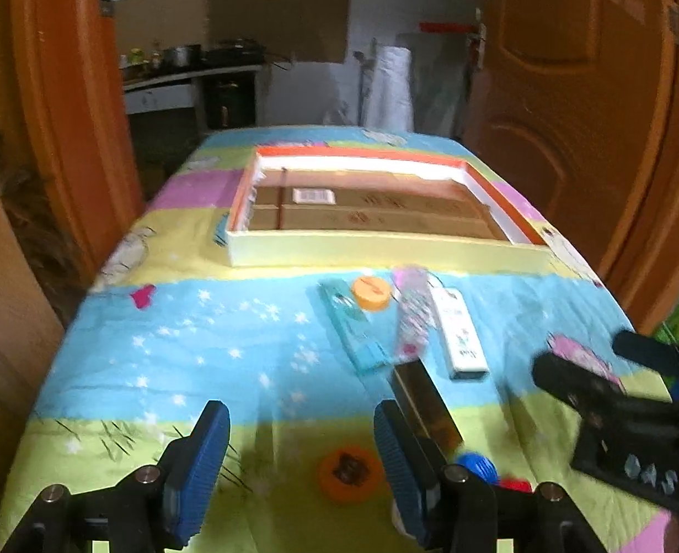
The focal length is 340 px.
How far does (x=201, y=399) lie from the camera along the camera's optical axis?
0.172m

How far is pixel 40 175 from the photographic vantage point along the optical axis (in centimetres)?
18.9

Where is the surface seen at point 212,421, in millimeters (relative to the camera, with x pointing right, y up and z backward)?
(-39, -45, -93)

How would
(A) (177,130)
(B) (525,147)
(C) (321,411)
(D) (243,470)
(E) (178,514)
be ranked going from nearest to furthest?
(E) (178,514) → (D) (243,470) → (C) (321,411) → (B) (525,147) → (A) (177,130)

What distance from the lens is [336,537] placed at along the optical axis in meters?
0.123

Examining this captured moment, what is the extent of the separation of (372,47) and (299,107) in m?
0.651

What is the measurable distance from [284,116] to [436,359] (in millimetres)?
2178

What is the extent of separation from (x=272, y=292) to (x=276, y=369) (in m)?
0.071

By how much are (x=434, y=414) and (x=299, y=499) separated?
0.082m

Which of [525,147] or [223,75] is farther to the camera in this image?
[223,75]

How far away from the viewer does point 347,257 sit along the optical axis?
0.888 ft

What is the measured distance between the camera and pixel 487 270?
294 mm

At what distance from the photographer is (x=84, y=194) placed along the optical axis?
238mm

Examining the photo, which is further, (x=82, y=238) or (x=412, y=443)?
(x=82, y=238)

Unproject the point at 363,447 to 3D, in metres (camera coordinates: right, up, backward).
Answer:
(0.014, -0.089, -0.163)

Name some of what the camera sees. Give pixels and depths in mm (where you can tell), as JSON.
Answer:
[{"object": "orange cap", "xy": [349, 475], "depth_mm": 138}, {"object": "blue cap", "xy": [479, 464]}]

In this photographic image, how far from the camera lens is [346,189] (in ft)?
1.254

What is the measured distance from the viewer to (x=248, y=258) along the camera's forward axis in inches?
10.36
